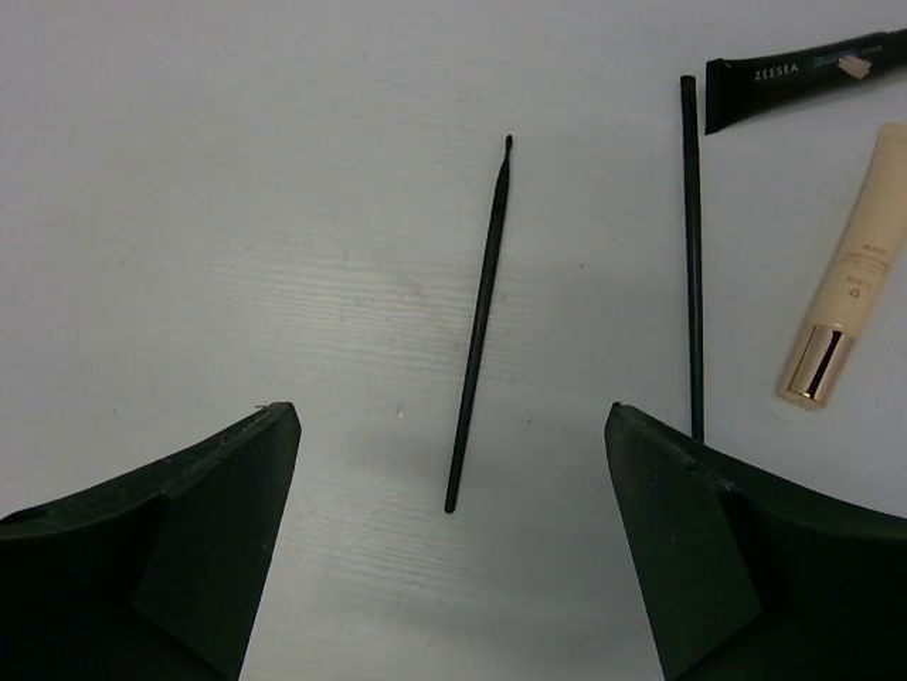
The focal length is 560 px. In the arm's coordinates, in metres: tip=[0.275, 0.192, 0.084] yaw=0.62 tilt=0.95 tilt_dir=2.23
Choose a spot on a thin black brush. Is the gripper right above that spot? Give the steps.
Thin black brush: pixel (479, 321)
Spot straight below the gripper: (465, 406)
Offset right in the image: about 0.006 m
Offset up in the image: about 0.035 m
Image right, in the arm's axes = (cos(yaw), sin(yaw)) = (cos(0.62), sin(0.62)) = (0.814, 0.581)
Image up, in the arm's axes = (-sin(yaw), cos(yaw)) = (-0.581, 0.814)
Move = offset right * image right + offset up * image up = 0.006 * (0.814, 0.581) + 0.035 * (-0.581, 0.814) = (-0.015, 0.032) m
New position = tip + move = (0.275, 0.192) + (-0.015, 0.032) = (0.260, 0.224) m
Distance to move = sqrt((-0.015)^2 + 0.032^2) = 0.035 m
Lined up (within 0.02 m)? 0.035 >= 0.02, so no
